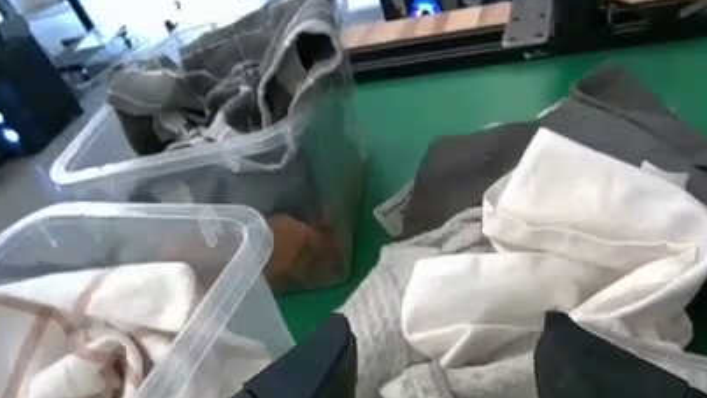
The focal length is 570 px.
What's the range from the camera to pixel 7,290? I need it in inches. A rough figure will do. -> approx. 12 in
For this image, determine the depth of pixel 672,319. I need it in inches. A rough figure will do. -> approx. 11 in
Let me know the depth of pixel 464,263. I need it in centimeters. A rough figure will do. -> approx. 29 cm
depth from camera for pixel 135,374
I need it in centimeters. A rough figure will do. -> approx. 28 cm
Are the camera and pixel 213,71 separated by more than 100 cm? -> no
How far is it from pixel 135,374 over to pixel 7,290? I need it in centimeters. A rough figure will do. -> approx. 9 cm
